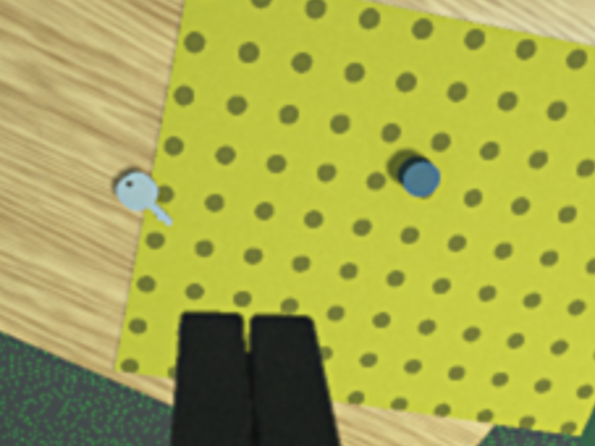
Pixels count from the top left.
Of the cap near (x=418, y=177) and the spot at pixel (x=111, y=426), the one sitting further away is the spot at pixel (x=111, y=426).
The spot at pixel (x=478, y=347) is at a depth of 20.4 in.
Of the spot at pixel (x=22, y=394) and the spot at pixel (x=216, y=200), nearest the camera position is the spot at pixel (x=216, y=200).
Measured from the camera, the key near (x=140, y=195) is 16.8 in away.
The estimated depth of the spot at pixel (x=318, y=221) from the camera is 18.1 in.
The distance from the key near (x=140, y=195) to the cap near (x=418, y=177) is 6.4 in.
